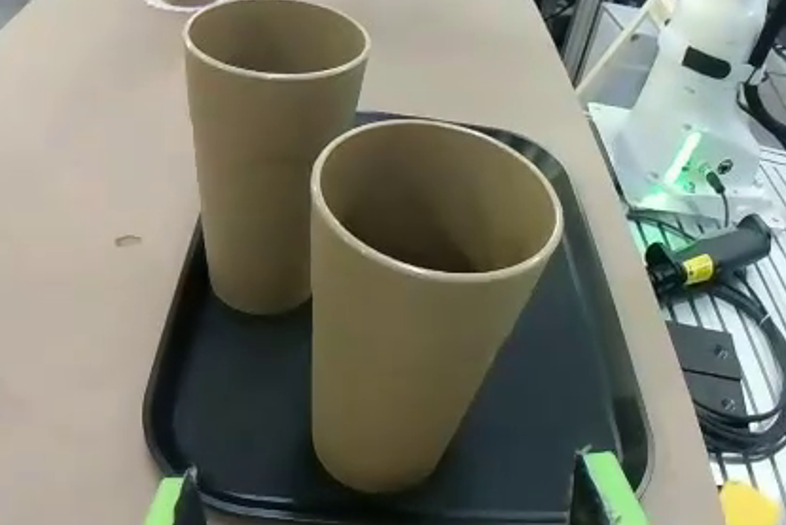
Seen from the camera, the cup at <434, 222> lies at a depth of 28.6 cm.
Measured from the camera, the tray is 34.4 cm away.
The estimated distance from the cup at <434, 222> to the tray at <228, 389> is 14.4 cm.
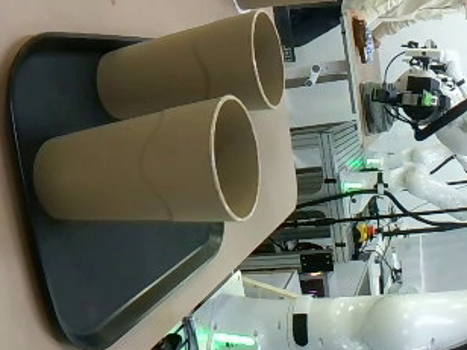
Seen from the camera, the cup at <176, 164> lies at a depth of 33.8 cm.
